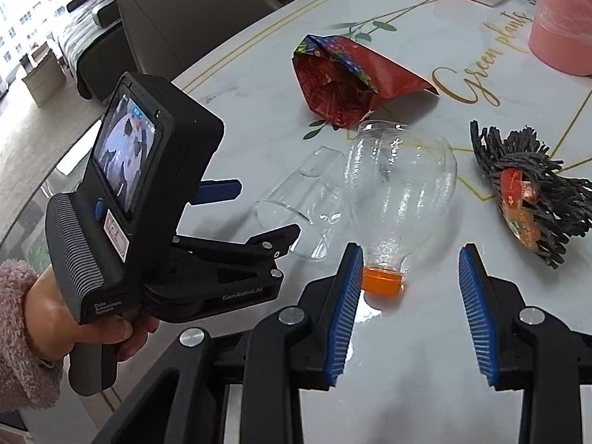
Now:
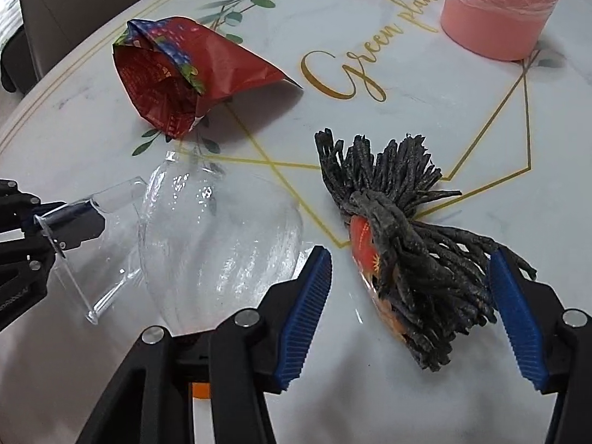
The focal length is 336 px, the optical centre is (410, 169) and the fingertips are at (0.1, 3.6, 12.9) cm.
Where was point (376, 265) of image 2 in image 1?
[525, 192]
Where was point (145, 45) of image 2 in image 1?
[324, 55]
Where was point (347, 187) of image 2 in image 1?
[491, 158]
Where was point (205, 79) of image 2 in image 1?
[376, 83]
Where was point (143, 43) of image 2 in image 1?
[322, 53]
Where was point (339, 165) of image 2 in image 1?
[484, 144]
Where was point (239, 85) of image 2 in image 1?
[399, 90]
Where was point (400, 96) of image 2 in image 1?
[509, 102]
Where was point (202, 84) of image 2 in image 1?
[376, 87]
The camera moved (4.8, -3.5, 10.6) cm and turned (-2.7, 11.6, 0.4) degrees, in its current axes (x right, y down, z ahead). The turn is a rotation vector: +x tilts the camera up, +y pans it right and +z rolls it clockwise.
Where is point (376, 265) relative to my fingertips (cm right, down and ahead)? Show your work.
Same point in image 1: (525, 192)
Lens distortion: small
Without the rotation = (525, 192) rotated by (2.7, -11.6, -0.4) degrees = (453, 175)
Shift in y = 175 − 265 = -90 px
Pixels from centre = 175 − 169 = 6 px
Depth = (focal length × move down − pixels from centre × move ahead) ÷ shift = (336 × (-3.5) − 6 × 10.6) ÷ (-90) = (-1176 − 63.6) ÷ (-90) = -1239.6 ÷ (-90) = 13.8 cm
Right of the camera ≈ -1.4 cm
Down from the camera ≈ 4.1 cm
Offset = (right, down, depth) − fingertips = (-1.4, 4.1, 13.8) − (0.1, 3.6, 12.9) = (-1.5, 0.5, 0.9) cm
Between the fingers? maybe
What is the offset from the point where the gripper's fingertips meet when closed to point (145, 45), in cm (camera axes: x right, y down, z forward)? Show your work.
Same point in image 1: (324, 55)
Lens distortion: too large to triangulate
Estimated depth ≈ 17.7 cm
Right of the camera ≈ -19.5 cm
Down from the camera ≈ -9.2 cm
Offset = (right, down, depth) − fingertips = (-19.5, -9.2, 17.7) − (0.1, 3.6, 12.9) = (-19.6, -12.8, 4.8) cm
Between the fingers? no
